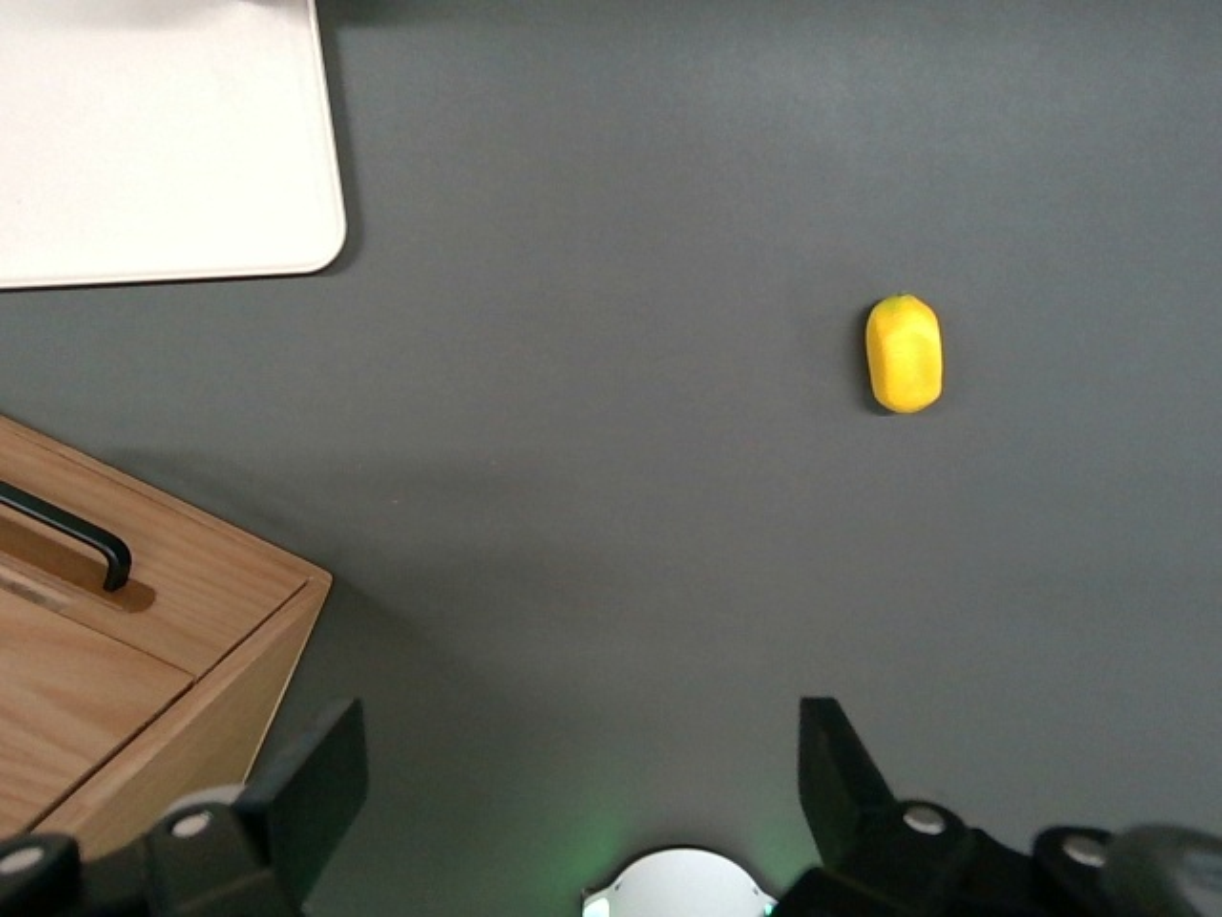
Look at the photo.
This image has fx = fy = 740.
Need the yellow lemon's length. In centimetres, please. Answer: 8.2
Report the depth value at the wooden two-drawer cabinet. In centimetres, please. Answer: 42.6
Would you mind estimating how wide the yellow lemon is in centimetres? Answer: 5.0
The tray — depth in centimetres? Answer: 50.7
